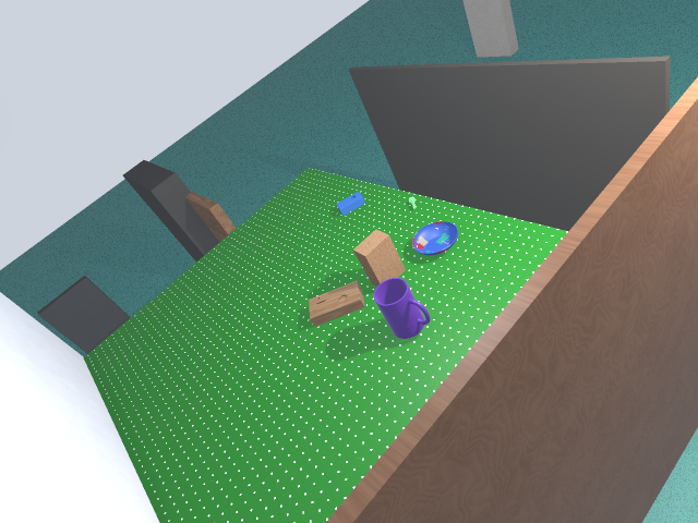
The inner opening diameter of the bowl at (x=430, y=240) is 4.5 in.
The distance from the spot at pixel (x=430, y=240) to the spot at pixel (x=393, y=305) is 12.8 in.
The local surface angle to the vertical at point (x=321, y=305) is 89 degrees.
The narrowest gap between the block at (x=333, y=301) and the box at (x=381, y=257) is 1.1 in.
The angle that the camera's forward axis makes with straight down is 53 degrees.
